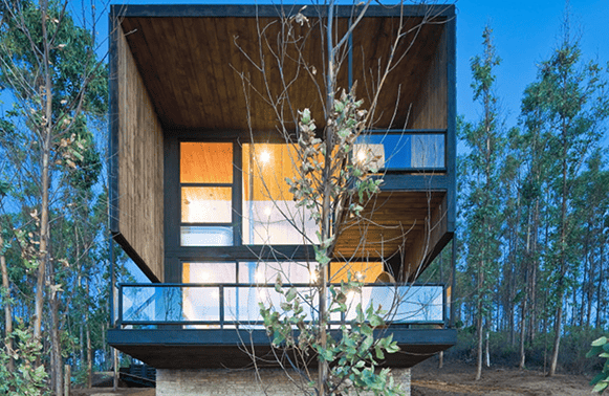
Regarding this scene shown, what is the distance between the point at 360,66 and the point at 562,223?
8695mm

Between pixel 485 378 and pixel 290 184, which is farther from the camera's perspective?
pixel 485 378

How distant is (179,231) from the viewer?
11584 millimetres

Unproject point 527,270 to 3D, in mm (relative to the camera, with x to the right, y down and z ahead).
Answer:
(9178, 2993, 18729)

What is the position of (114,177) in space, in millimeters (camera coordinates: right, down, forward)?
(-3489, -377, 7880)

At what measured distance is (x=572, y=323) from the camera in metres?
24.8

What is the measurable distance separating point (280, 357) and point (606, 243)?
867 inches

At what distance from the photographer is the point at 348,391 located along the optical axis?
9.38 feet

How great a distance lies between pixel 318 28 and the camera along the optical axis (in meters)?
8.64

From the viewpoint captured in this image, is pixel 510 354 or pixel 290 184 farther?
pixel 510 354

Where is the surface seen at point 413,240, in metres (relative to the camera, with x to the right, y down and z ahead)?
(2.80, 1.09, 11.58)

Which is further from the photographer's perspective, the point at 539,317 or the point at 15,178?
the point at 539,317

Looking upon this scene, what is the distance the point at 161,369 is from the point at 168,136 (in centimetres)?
589

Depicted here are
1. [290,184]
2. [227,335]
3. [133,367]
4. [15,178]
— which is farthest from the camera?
[133,367]

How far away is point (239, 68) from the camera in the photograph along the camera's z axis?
984cm

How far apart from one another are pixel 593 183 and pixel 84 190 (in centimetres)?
2052

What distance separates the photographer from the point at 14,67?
563 cm

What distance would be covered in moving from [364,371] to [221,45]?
8124 millimetres

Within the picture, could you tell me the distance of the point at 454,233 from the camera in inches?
351

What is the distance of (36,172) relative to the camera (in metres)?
7.25

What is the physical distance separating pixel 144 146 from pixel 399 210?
19.5 feet

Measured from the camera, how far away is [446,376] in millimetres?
16206

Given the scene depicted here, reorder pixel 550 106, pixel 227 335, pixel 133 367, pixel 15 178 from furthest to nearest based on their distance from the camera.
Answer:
1. pixel 133 367
2. pixel 550 106
3. pixel 15 178
4. pixel 227 335
